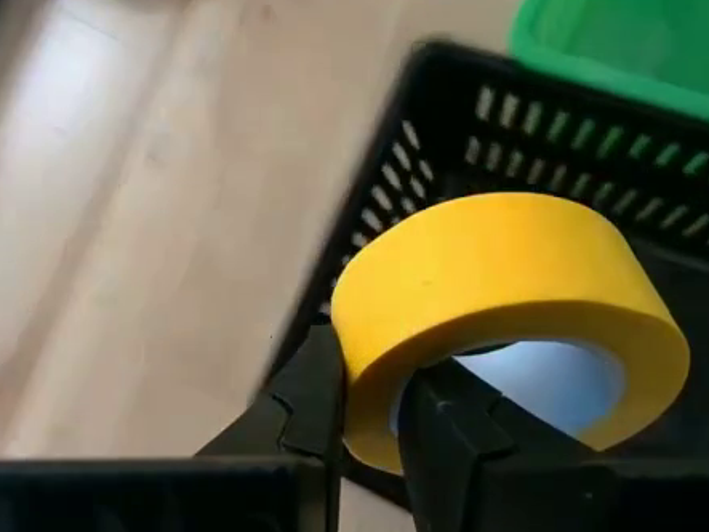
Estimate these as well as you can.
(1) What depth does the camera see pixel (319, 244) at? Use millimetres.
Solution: 191
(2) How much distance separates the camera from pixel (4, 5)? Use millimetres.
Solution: 240
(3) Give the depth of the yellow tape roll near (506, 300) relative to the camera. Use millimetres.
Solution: 79
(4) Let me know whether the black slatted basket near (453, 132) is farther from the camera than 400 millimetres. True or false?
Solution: false
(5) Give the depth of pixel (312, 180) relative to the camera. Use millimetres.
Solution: 197
